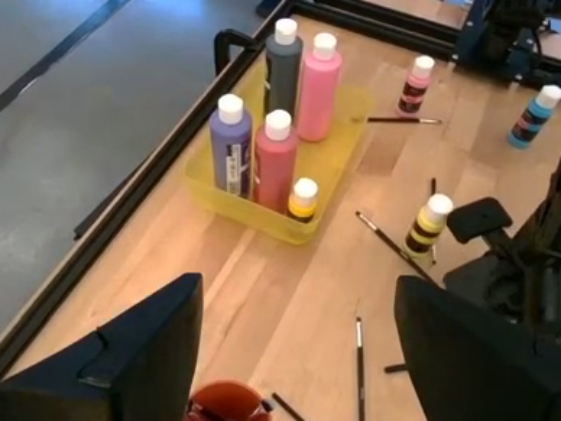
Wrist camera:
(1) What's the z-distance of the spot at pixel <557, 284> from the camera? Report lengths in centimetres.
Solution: about 36.5 cm
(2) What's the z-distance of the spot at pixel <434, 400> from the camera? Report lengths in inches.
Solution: about 3.5 in
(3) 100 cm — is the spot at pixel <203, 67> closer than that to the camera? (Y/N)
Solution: N
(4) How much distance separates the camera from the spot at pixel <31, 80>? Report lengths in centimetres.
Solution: about 194.9 cm
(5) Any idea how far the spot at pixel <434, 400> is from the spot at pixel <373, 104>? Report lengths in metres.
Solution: about 0.719 m
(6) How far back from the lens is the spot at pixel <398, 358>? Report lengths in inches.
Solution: about 21.1 in
